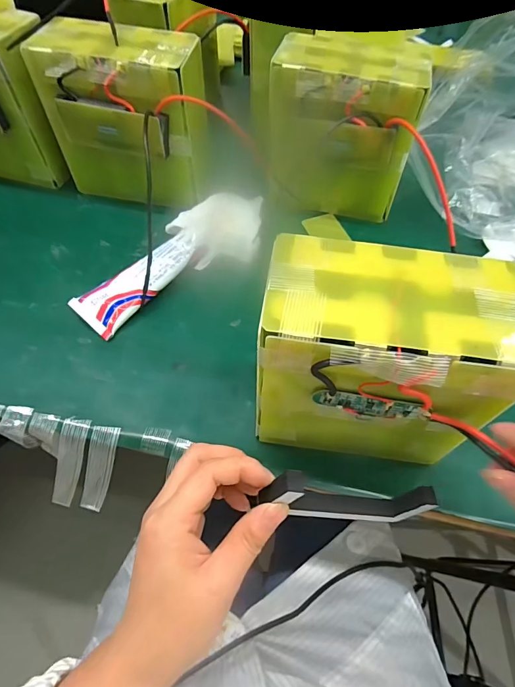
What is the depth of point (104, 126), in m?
0.35
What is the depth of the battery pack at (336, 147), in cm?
40.5
